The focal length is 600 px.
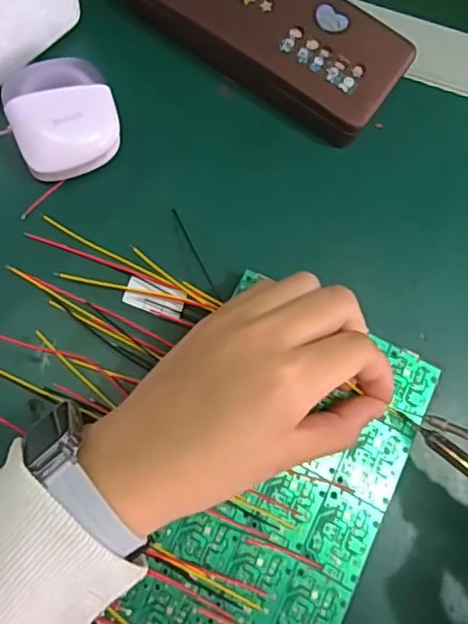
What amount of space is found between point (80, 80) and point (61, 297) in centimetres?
11.4

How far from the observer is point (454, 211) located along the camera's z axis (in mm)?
326

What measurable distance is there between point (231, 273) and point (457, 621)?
18.3 cm

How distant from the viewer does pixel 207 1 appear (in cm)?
29.7

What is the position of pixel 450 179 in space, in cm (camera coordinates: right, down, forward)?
(11.6, -7.3, 32.9)

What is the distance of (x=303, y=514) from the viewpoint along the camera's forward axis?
28.7cm

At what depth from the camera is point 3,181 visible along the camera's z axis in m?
0.304

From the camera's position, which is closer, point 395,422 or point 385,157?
point 395,422

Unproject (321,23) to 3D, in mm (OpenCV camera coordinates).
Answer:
(46, -151, 299)

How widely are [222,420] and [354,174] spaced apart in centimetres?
16.2

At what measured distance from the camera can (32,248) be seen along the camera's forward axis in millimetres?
300

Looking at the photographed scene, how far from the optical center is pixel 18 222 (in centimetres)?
30.1

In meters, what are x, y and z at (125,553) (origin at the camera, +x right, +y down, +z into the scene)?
(-0.044, 0.094, 0.250)

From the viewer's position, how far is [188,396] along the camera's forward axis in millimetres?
245

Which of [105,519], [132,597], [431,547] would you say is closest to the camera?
[105,519]

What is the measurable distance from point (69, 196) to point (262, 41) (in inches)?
5.17

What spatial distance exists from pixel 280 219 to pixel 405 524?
0.511ft

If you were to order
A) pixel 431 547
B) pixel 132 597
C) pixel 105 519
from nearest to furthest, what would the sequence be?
pixel 105 519, pixel 132 597, pixel 431 547

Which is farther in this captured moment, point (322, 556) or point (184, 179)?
point (184, 179)

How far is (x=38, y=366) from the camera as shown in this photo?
29.5 cm

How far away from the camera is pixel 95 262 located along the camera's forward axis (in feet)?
1.002

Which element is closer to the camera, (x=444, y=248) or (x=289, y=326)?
(x=289, y=326)

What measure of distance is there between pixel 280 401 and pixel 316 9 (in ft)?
0.669
